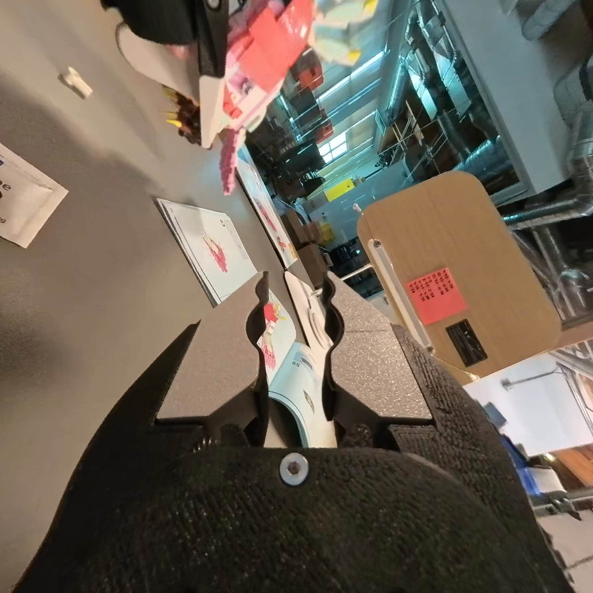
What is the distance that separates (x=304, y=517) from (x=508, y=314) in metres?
0.504

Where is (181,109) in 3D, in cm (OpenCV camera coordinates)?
(-8.9, -14.5, 19.3)

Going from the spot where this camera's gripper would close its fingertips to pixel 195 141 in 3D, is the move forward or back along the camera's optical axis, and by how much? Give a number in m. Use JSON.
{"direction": "forward", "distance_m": 0.058}

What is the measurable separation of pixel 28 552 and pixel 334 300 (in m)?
0.133

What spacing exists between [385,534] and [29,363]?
0.134m

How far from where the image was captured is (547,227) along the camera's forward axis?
8.783 ft

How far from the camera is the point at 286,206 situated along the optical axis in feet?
13.567

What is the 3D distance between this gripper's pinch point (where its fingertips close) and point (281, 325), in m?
0.166

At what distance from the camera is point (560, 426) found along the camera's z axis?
4122 millimetres

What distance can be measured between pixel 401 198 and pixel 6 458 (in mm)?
512

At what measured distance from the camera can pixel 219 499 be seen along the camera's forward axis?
0.046m

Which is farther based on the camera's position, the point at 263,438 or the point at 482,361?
the point at 482,361

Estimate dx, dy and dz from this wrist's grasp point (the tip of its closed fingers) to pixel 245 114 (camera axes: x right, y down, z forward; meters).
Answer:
(-0.042, -0.137, 0.052)

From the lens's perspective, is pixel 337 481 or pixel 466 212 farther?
pixel 466 212

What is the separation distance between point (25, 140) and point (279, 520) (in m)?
0.210

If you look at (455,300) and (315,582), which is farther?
(455,300)

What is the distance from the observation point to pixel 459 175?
0.443m

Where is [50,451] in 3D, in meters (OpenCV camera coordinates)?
(-0.092, 0.058, 0.093)

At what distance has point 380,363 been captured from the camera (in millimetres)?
78

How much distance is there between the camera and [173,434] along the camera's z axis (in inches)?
2.37

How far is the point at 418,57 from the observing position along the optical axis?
11.253 ft

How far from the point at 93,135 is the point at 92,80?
70 millimetres

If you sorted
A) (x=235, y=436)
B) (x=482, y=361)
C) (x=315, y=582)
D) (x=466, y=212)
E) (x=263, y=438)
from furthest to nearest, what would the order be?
(x=466, y=212) → (x=482, y=361) → (x=263, y=438) → (x=235, y=436) → (x=315, y=582)

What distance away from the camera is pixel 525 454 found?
5.806 ft

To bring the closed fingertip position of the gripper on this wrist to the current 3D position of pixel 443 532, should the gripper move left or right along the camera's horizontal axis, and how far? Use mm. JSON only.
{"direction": "right", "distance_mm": 25}

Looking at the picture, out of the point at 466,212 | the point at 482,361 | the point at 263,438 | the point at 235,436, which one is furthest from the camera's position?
the point at 466,212

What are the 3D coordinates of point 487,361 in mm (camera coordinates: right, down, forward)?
(308, 105, 401)
